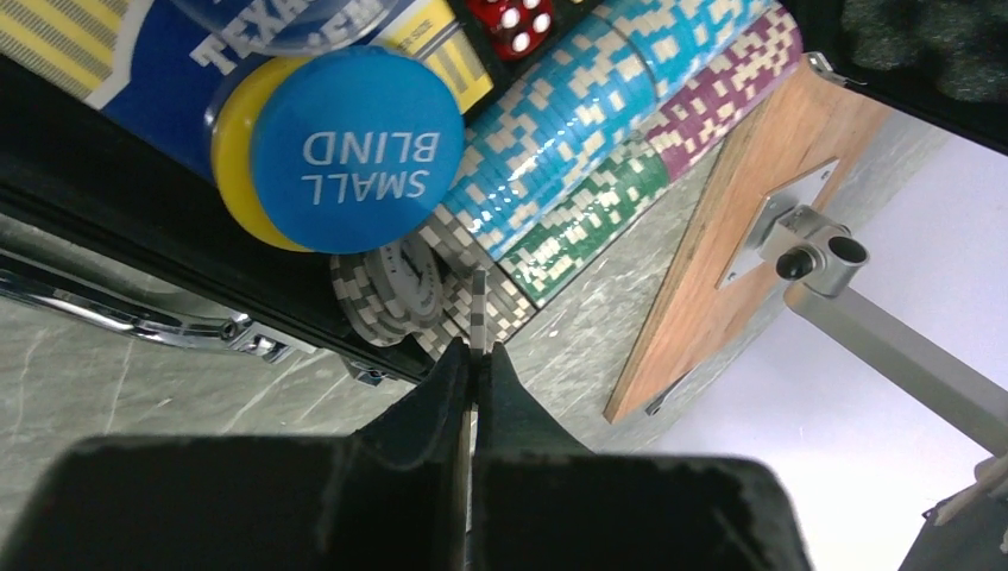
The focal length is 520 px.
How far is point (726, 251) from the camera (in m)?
0.393
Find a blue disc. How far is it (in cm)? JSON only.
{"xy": [354, 149], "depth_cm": 11.2}
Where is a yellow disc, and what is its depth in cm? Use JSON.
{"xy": [250, 95], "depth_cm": 9.9}
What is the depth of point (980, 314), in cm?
69.0
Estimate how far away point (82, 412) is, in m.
0.160
